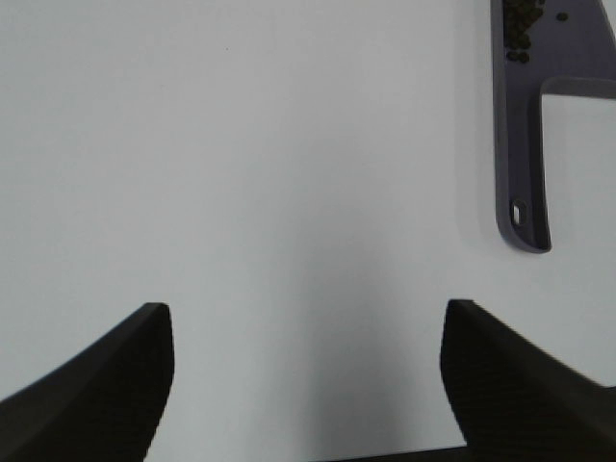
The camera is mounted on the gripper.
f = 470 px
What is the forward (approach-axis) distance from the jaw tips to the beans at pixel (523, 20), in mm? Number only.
317
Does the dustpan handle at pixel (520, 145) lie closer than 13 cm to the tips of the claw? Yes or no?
no
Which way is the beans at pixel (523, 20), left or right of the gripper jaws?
right
